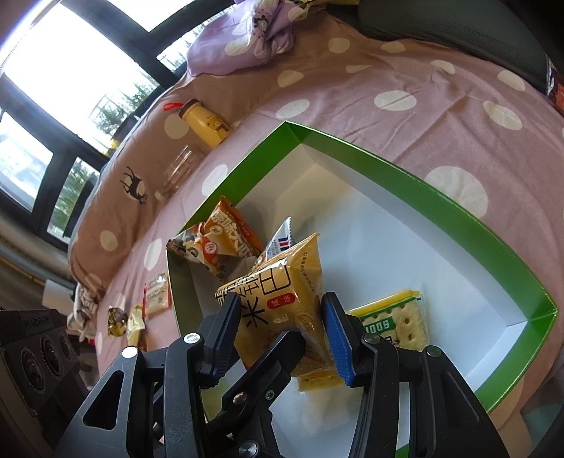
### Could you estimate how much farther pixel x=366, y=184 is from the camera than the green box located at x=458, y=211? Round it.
0.09 m

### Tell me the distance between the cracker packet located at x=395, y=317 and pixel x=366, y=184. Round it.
0.11 m

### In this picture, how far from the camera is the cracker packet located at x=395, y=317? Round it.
0.12 m

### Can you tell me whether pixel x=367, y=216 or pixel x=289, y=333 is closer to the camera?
Pixel x=289, y=333

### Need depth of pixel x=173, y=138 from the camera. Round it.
0.45 m

